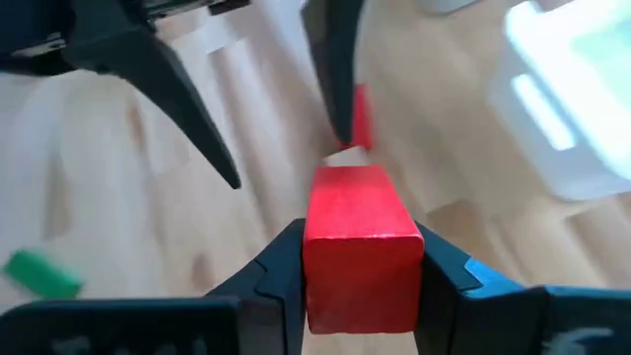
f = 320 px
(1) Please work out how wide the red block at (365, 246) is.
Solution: 3.0 cm
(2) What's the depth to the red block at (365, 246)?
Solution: 7.7 cm
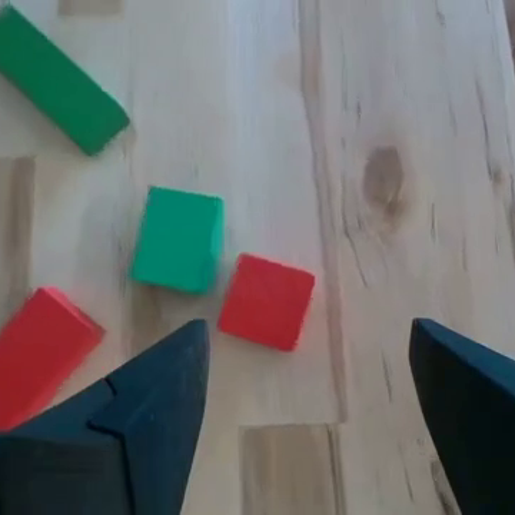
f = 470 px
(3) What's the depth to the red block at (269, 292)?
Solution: 16.6 cm
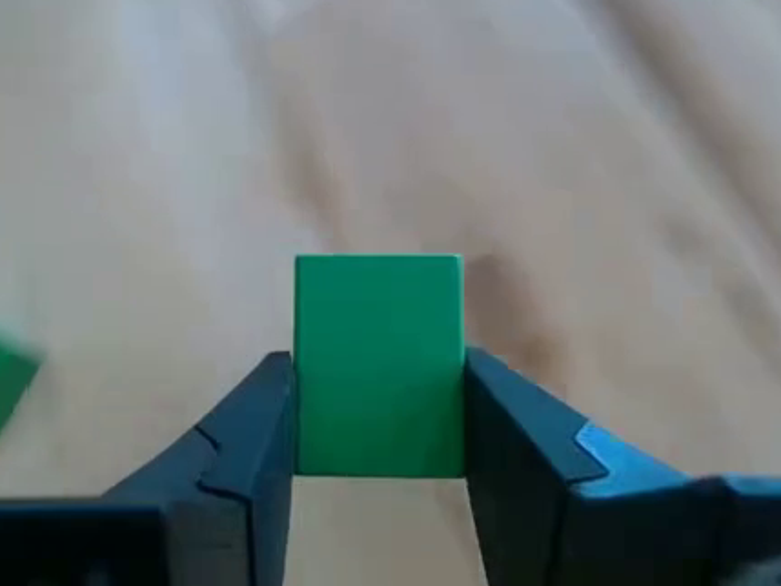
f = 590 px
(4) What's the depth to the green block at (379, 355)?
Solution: 9.9 cm
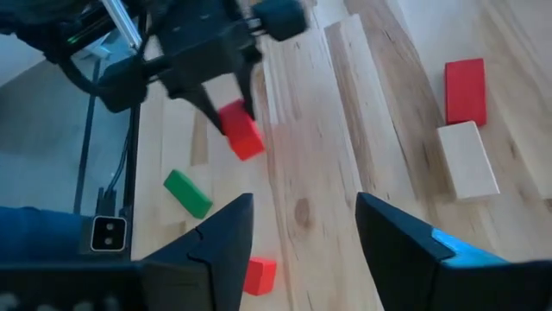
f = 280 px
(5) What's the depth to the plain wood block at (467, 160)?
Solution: 22.1 cm
